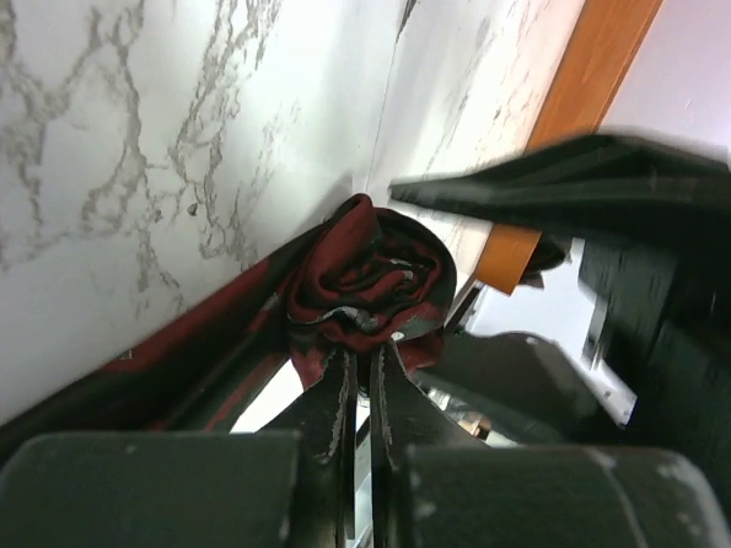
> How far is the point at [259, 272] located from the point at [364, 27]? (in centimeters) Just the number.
6.7
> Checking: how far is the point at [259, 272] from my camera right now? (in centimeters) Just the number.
12.8
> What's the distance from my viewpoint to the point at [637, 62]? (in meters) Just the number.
0.603
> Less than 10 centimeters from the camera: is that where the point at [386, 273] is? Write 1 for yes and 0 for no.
0
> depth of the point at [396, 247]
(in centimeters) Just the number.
15.5
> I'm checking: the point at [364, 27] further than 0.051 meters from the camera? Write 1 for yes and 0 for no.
1
